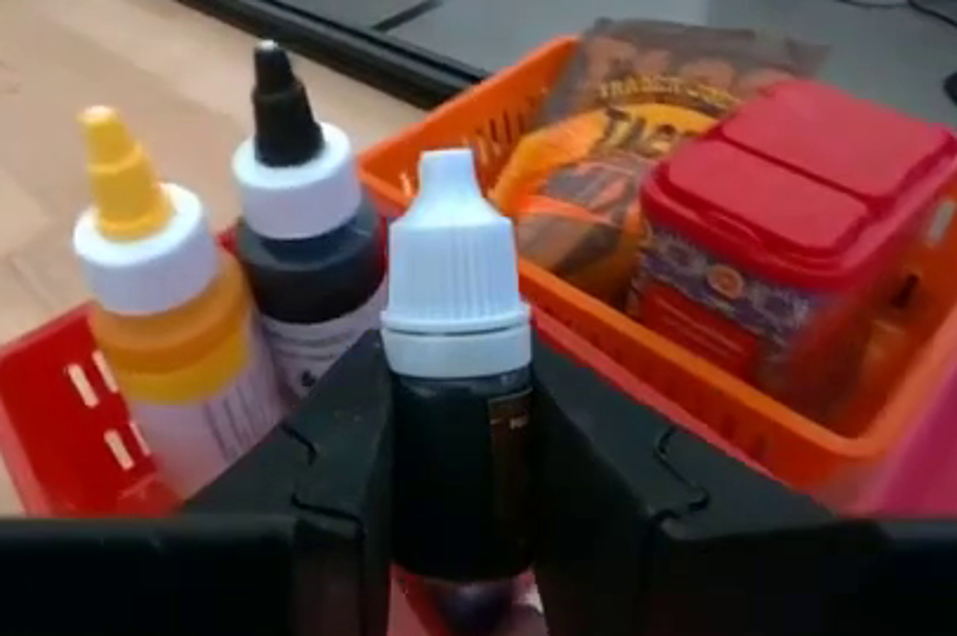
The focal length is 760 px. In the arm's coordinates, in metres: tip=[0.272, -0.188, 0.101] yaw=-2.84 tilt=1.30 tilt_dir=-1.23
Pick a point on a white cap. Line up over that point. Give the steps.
White cap: at (456, 356)
Going straight down, the gripper lands at: (444, 358)
Error right in the picture ≈ 0.002 m
Error up in the picture ≈ -0.015 m
Picture right, in the arm's axes = (cos(yaw), sin(yaw)) = (cos(-2.84), sin(-2.84)) = (-0.955, -0.297)
Picture up, in the arm's axes = (-sin(yaw), cos(yaw)) = (0.297, -0.955)
Move = error right × picture right + error up × picture up = 0.002 × (-0.955, -0.297) + (-0.015) × (0.297, -0.955) = (-0.006, 0.014) m
New position = tip + move = (0.272, -0.188) + (-0.006, 0.014) = (0.266, -0.174) m
Length of the move = √((-0.006)² + 0.014²) = 0.015 m
Lined up before the move (within 0.02 m)? 0.015 < 0.02, so yes
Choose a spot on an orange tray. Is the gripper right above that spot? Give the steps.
Orange tray: at (946, 262)
Going straight down, the gripper lands at: (444, 358)
Error right in the picture ≈ 0.141 m
Error up in the picture ≈ 0.089 m
Picture right, in the arm's axes = (cos(yaw), sin(yaw)) = (cos(-2.84), sin(-2.84)) = (-0.955, -0.297)
Picture up, in the arm's axes = (-sin(yaw), cos(yaw)) = (0.297, -0.955)
Move = error right × picture right + error up × picture up = 0.141 × (-0.955, -0.297) + 0.089 × (0.297, -0.955) = (-0.108, -0.127) m
New position = tip + move = (0.272, -0.188) + (-0.108, -0.127) = (0.164, -0.315) m
Length of the move = √((-0.108)² + (-0.127)²) = 0.167 m
Lined up (within 0.02 m)? 0.167 ≥ 0.02, so no
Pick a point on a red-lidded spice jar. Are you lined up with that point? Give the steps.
Red-lidded spice jar: at (793, 227)
Going straight down, the gripper lands at: (444, 358)
Error right in the picture ≈ 0.071 m
Error up in the picture ≈ 0.045 m
Picture right, in the arm's axes = (cos(yaw), sin(yaw)) = (cos(-2.84), sin(-2.84)) = (-0.955, -0.297)
Picture up, in the arm's axes = (-sin(yaw), cos(yaw)) = (0.297, -0.955)
Move = error right × picture right + error up × picture up = 0.071 × (-0.955, -0.297) + 0.045 × (0.297, -0.955) = (-0.054, -0.064) m
New position = tip + move = (0.272, -0.188) + (-0.054, -0.064) = (0.218, -0.252) m
Length of the move = √((-0.054)² + (-0.064)²) = 0.084 m
Lined up (within 0.02 m)? 0.084 ≥ 0.02, so no
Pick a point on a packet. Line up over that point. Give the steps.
Packet: at (625, 111)
Going straight down, the gripper lands at: (444, 358)
Error right in the picture ≈ 0.067 m
Error up in the picture ≈ 0.152 m
Picture right, in the arm's axes = (cos(yaw), sin(yaw)) = (cos(-2.84), sin(-2.84)) = (-0.955, -0.297)
Picture up, in the arm's axes = (-sin(yaw), cos(yaw)) = (0.297, -0.955)
Move = error right × picture right + error up × picture up = 0.067 × (-0.955, -0.297) + 0.152 × (0.297, -0.955) = (-0.019, -0.165) m
New position = tip + move = (0.272, -0.188) + (-0.019, -0.165) = (0.253, -0.353) m
Length of the move = √((-0.019)² + (-0.165)²) = 0.166 m
Lined up before the move (within 0.02 m)? 0.166 ≥ 0.02, so no
